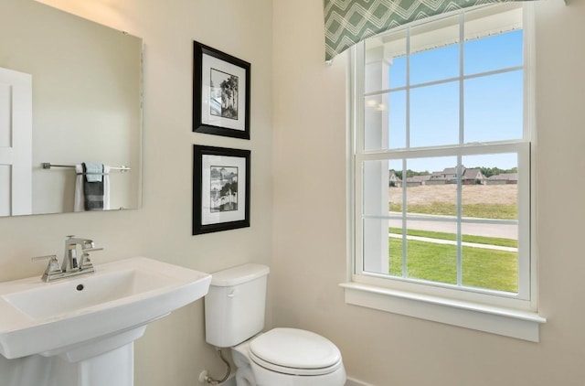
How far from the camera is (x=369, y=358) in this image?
6.11 feet

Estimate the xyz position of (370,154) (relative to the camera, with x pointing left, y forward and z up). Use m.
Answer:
(-0.45, 1.93, 0.22)

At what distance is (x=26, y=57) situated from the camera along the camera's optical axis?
47.8 inches

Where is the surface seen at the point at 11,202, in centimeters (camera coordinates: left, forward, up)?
(98, 117, -3)

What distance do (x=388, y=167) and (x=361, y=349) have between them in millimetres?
1042

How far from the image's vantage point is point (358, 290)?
6.18ft

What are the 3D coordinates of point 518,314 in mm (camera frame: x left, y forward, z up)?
(-988, 1459, -529)

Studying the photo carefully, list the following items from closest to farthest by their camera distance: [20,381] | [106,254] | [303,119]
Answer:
[20,381] < [106,254] < [303,119]

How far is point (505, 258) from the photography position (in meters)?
1.57

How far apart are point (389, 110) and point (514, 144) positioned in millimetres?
643

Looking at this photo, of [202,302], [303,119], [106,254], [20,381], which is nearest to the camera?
[20,381]

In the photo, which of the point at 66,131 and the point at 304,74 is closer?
the point at 66,131

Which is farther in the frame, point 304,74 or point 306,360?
point 304,74

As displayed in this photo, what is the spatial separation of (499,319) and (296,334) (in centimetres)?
97

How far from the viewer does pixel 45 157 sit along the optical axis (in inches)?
49.6

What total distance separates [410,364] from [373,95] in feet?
4.86

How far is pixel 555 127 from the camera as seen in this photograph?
4.60 ft

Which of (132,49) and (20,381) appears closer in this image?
(20,381)

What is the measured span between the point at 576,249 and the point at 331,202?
44.9 inches

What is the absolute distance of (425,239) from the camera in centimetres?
177

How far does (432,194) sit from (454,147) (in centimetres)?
26

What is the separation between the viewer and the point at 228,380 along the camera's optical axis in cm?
194

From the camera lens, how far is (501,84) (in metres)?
1.59
